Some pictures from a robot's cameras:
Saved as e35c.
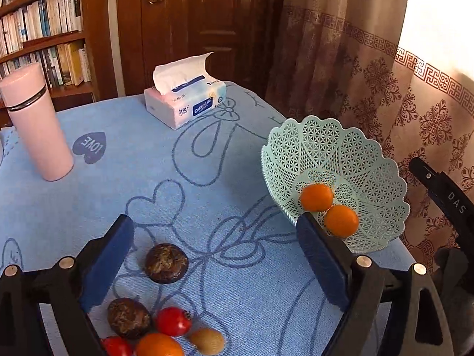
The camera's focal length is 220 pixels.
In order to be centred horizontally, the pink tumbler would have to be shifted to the right.
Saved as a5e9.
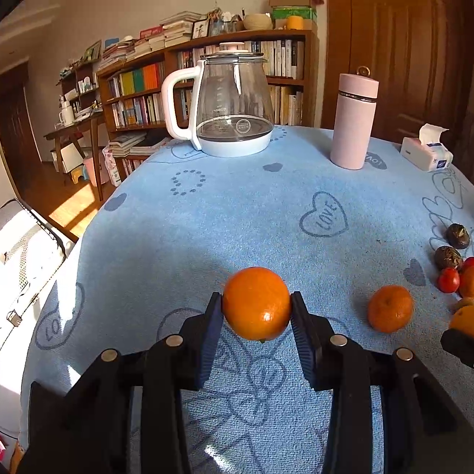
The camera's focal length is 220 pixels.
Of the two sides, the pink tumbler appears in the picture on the right.
